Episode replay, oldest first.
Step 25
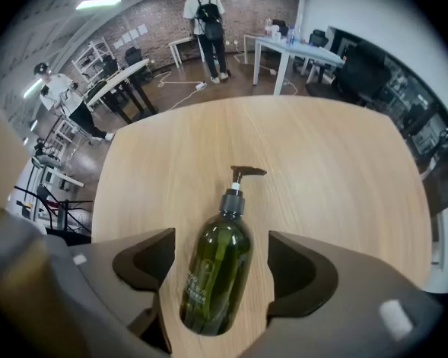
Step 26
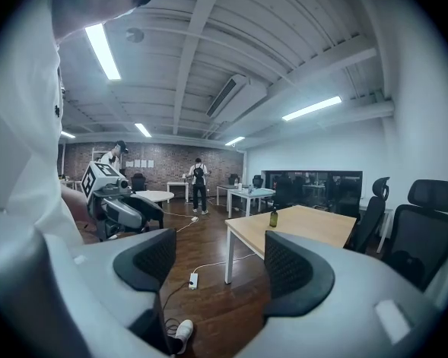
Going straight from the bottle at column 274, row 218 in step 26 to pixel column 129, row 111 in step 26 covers 134 inches.
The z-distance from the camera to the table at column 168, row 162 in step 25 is 7 inches.
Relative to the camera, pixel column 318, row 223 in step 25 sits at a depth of 5 inches.
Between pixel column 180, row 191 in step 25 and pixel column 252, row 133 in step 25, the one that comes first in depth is pixel column 180, row 191 in step 25.
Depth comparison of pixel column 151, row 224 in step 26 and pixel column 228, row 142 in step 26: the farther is pixel column 228, row 142 in step 26.
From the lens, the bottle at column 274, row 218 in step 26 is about 30 inches away.
